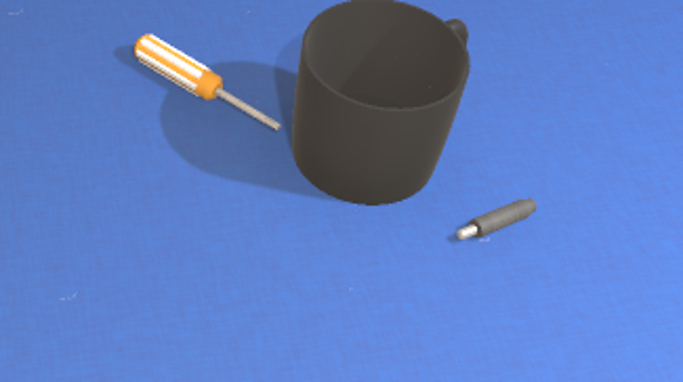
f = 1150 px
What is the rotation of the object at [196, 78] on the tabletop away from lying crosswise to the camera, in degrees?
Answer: 35 deg
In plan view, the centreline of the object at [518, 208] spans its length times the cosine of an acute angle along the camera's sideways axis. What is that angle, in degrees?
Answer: 33 deg
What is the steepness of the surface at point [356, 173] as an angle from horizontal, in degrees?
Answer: 87 deg
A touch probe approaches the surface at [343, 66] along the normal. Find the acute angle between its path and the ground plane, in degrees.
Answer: 3 deg
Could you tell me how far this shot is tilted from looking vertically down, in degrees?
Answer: 44 deg
